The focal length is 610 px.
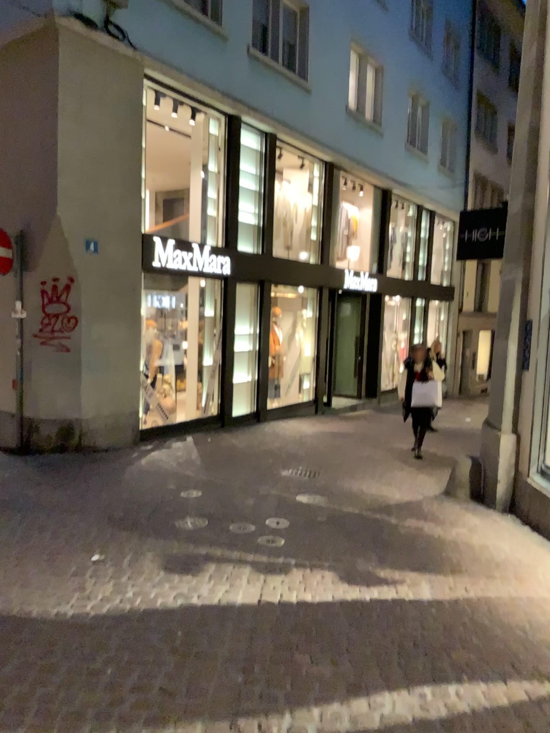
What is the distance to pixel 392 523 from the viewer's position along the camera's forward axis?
16.2ft

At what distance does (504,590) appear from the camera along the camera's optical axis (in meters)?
3.66

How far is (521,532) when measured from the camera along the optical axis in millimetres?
4859

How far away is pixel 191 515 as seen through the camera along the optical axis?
16.3ft

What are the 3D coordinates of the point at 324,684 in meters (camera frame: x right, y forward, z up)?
(0.21, 2.59, -1.38)

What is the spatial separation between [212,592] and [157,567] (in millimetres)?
522

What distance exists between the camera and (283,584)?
3.66 meters

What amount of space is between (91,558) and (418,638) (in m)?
2.10

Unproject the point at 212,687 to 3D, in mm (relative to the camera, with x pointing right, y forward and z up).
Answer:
(-256, 2525, -1360)

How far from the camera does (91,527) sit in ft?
14.9

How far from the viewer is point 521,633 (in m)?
3.12

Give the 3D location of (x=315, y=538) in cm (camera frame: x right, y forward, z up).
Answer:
(31, 453, -134)

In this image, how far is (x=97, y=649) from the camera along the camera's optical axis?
2791 mm

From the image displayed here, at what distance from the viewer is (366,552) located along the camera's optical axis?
4254mm
